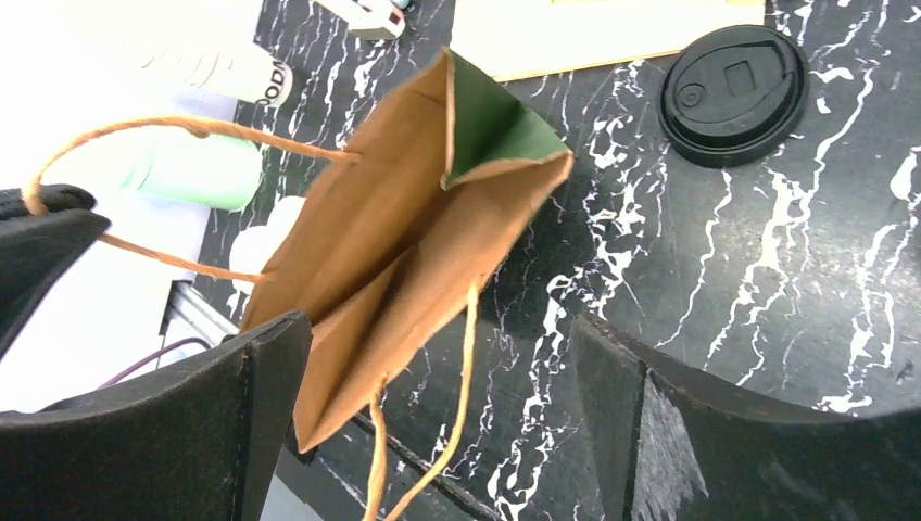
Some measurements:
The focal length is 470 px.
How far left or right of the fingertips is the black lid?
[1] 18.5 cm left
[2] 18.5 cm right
2
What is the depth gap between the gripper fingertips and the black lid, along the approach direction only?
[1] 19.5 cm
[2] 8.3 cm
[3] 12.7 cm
1
